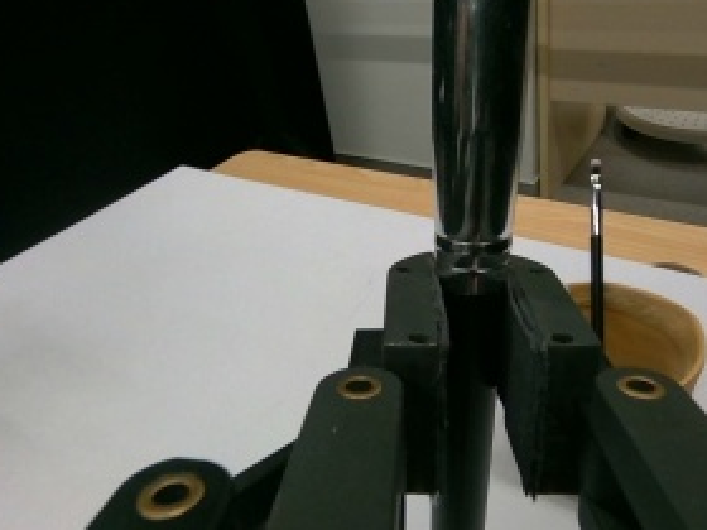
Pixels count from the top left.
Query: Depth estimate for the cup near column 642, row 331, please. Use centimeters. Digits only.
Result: 24.7
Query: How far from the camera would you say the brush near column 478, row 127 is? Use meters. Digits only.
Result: 0.073
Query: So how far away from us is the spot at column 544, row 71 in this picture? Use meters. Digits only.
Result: 1.380
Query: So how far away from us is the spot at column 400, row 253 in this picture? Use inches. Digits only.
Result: 17.4
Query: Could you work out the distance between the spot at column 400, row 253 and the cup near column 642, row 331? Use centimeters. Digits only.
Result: 22.3
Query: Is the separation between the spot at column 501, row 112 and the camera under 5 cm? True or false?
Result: false
